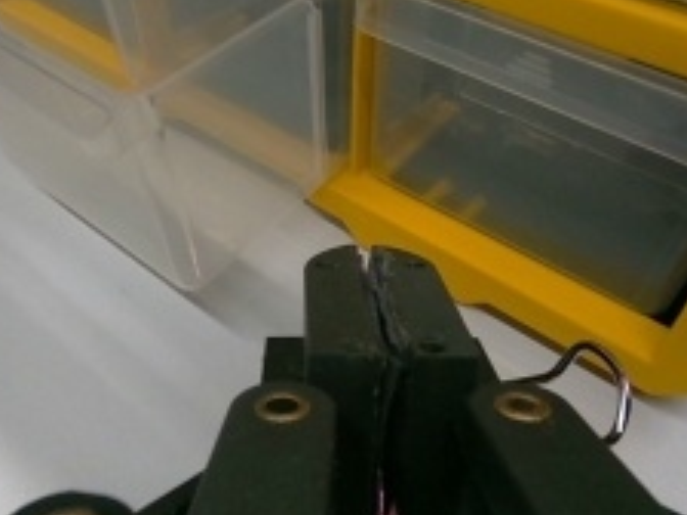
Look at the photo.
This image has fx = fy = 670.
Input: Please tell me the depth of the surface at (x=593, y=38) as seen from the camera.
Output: 16 cm
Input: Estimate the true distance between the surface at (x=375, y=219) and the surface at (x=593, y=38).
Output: 11 cm
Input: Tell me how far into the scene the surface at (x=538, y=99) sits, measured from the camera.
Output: 17 cm
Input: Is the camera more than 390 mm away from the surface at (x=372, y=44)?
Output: No
